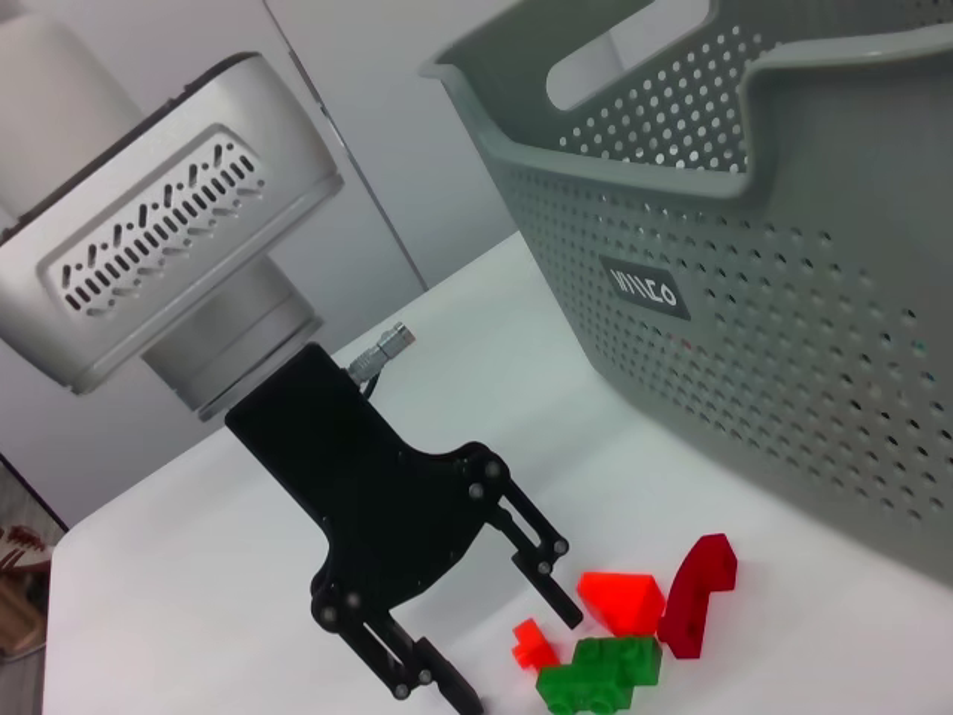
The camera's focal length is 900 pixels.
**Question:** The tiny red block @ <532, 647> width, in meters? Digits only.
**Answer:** 0.014

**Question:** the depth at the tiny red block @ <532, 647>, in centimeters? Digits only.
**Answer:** 35.7

